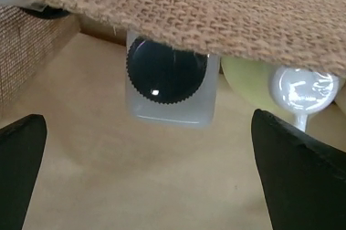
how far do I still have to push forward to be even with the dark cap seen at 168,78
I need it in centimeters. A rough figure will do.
Around 2 centimeters forward.

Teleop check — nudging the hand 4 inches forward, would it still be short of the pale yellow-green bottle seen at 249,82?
no

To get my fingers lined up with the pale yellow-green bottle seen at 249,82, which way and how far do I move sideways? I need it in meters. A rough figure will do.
0.06 meters to the right or so.

